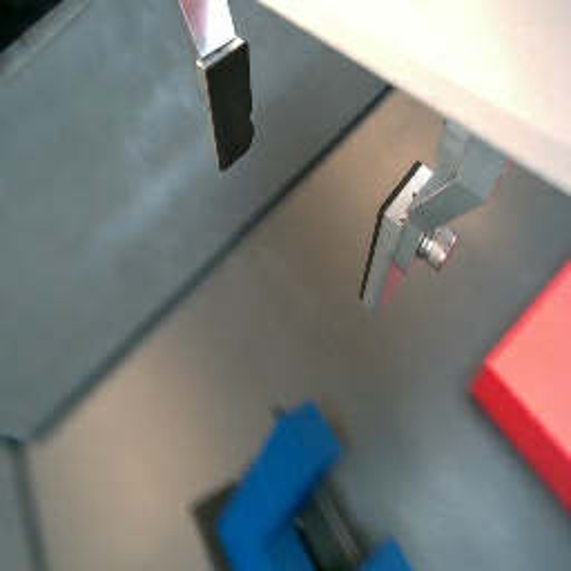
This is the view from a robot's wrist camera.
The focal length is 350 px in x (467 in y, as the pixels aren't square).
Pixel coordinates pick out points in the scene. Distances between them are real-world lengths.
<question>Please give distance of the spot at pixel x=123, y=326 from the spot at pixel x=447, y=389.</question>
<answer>29.5 centimeters</answer>
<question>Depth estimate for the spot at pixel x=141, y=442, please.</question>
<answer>31.5 centimeters</answer>
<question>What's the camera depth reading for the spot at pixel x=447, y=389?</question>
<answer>26.8 centimeters</answer>
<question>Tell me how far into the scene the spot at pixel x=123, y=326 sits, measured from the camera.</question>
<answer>34.3 centimeters</answer>
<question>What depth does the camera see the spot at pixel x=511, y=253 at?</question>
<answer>29.1 centimeters</answer>
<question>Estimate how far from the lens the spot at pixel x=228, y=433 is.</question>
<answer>29.9 centimeters</answer>
